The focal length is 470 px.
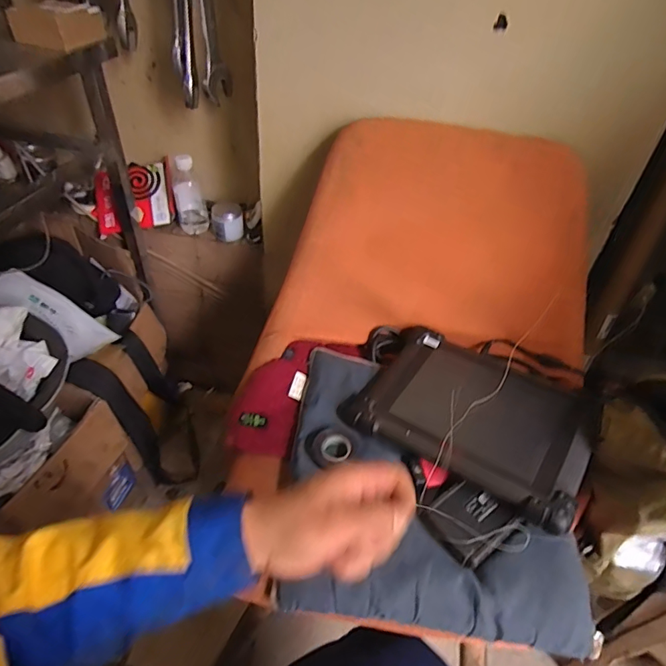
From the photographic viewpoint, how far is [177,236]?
38.15 inches

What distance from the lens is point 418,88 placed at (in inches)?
31.76

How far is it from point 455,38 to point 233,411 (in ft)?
2.212

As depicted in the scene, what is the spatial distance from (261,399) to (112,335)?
30.7 centimetres

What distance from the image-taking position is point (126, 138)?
0.946 m

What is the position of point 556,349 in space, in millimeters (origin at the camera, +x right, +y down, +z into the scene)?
(329, 25, 686)

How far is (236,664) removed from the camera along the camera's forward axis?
2.558 ft

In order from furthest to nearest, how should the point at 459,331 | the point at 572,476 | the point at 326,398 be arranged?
1. the point at 459,331
2. the point at 326,398
3. the point at 572,476

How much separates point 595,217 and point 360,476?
2.121 feet

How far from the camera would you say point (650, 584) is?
62.4cm

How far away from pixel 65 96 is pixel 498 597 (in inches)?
42.23

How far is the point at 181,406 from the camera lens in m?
1.224

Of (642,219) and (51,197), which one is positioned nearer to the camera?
(642,219)

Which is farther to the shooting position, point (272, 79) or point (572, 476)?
point (272, 79)

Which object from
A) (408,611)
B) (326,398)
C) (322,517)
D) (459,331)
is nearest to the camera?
(322,517)

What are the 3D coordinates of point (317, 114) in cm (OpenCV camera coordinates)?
(-2.6, -36.8, 80.5)

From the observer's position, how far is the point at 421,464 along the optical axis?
1.996ft

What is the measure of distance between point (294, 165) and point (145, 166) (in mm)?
357

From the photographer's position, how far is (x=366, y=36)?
2.458 ft

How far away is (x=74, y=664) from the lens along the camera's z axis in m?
0.344

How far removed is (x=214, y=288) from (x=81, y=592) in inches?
31.21

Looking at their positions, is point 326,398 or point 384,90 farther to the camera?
point 384,90

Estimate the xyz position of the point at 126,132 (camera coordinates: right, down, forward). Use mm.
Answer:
(-409, -394, 938)
